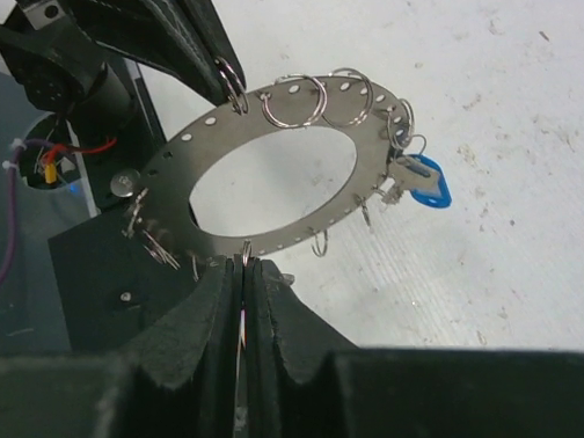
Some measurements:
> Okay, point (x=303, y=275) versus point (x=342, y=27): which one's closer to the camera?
point (x=303, y=275)
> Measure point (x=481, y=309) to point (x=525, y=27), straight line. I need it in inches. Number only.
10.4
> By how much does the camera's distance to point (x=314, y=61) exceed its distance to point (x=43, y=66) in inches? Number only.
4.8
